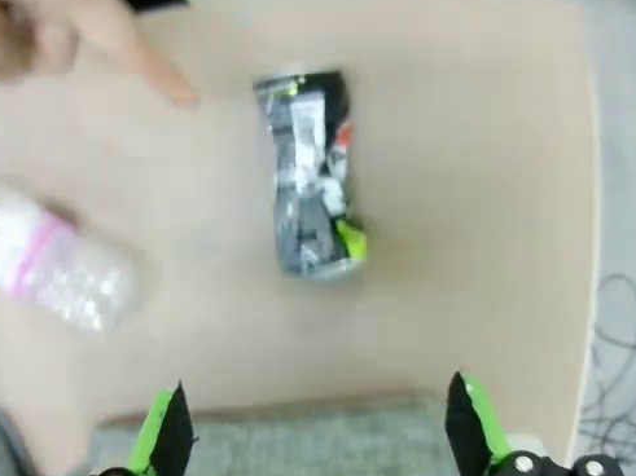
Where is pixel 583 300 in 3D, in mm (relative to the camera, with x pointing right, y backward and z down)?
(188, -297, 41)

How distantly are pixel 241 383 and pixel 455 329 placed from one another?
14.8 centimetres

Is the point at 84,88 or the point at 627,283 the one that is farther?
the point at 627,283

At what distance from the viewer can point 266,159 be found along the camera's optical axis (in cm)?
28.6

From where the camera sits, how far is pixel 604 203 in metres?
1.142

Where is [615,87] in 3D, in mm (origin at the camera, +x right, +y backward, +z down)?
(826, -1089, -431)

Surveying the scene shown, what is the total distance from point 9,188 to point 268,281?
19.9 centimetres

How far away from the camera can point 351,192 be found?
11.34 inches

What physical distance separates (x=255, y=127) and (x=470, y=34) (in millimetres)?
149

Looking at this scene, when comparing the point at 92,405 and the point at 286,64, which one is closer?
the point at 286,64

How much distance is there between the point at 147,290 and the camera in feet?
0.981

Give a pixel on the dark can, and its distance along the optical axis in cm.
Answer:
(310, 176), 25.2 cm

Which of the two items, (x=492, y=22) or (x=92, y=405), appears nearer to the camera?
(x=492, y=22)

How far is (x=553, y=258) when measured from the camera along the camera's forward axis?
293mm

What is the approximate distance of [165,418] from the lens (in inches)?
4.51

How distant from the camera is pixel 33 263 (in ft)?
0.809

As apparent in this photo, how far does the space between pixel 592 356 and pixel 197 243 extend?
132.5 cm

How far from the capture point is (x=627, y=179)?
1.131 m
